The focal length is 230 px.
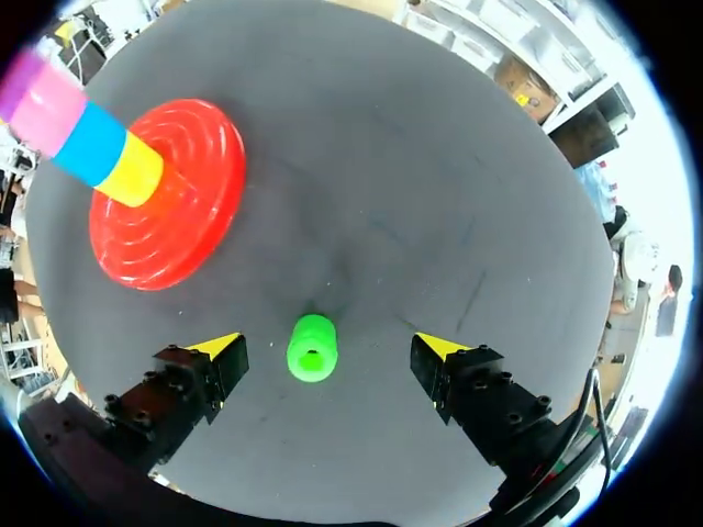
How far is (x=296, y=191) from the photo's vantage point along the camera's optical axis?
0.543 ft

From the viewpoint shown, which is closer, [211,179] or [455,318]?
[211,179]

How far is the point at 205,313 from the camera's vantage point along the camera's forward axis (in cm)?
15.1

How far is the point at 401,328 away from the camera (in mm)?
163

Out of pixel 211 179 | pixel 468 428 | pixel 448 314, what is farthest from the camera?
pixel 448 314

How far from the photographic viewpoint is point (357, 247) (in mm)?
165

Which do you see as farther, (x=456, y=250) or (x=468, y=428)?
(x=456, y=250)

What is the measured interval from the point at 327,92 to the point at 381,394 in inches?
10.42

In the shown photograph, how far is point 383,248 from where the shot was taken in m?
0.167

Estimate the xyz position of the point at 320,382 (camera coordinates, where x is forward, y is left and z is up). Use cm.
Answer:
(15.4, 1.3, -9.4)

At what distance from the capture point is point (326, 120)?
0.173 metres

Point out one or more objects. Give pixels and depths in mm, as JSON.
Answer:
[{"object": "green cylinder", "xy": [313, 347], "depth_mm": 102}, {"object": "table", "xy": [439, 198], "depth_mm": 175}]

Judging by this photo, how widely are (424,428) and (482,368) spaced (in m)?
0.154

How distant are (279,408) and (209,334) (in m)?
0.080

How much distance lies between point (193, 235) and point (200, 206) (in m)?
0.020

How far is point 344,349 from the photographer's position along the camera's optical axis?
0.518 feet

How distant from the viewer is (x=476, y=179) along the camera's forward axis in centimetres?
18.0

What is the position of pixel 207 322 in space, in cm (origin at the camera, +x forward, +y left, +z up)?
(15.1, 9.9, -5.0)
